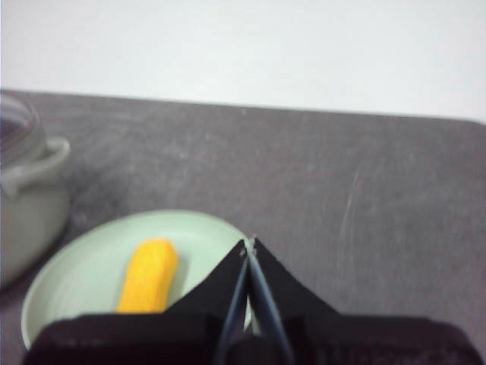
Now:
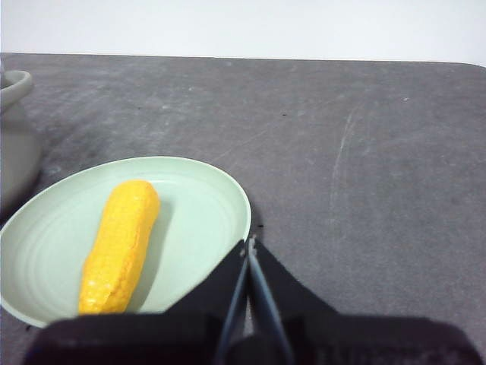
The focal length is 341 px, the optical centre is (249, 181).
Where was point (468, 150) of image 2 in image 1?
[469, 215]
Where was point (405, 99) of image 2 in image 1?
[411, 156]
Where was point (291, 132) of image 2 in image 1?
[301, 187]
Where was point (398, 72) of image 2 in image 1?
[404, 127]
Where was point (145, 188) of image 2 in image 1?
[165, 247]
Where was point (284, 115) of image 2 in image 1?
[295, 169]
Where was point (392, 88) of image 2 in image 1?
[398, 144]
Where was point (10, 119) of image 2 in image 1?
[48, 180]
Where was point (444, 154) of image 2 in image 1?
[446, 218]
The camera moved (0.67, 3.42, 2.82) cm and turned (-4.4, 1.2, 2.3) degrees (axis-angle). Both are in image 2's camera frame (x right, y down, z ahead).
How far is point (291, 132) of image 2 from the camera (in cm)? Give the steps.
Match in image 1: (301, 187)
Lens distortion: small
Without the rotation = (301, 187) rotated by (4.4, -1.2, -2.3) degrees = (293, 159)
Shift in y = 159 - 132 = 27 px
Pixels from centre = 159 - 181 = -22 px
Depth = (focal length * move down - pixels from centre * move ahead) / shift = (341 * 3.42 - (-22) * 2.82) / 27 = (1166.22 - (-62.04)) / 27 = 1228.26 / 27 = 45.5 cm
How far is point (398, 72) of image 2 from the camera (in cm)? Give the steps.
Match in image 1: (404, 127)
Lens distortion: small
Without the rotation = (404, 127) rotated by (4.4, -1.2, -2.3) degrees = (395, 94)
Shift in y = 94 - 72 = 22 px
Pixels from centre = 94 - 181 = -87 px
Depth = (focal length * move down - pixels from centre * move ahead) / shift = (341 * 3.42 - (-87) * 2.82) / 22 = (1166.22 - (-245.34)) / 22 = 1411.56 / 22 = 64.2 cm
